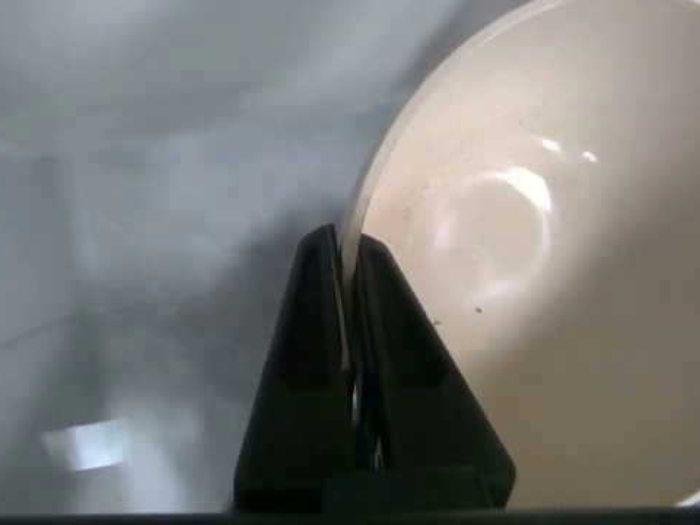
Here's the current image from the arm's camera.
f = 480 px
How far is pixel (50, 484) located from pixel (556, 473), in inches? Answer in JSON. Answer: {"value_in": 23}
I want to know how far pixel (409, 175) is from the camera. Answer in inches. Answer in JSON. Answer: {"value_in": 6}
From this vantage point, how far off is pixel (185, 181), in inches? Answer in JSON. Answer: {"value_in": 26}
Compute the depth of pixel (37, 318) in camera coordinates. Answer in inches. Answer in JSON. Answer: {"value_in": 21}
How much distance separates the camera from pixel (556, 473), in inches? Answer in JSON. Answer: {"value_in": 6}
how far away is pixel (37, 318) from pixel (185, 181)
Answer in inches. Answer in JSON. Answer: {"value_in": 11}
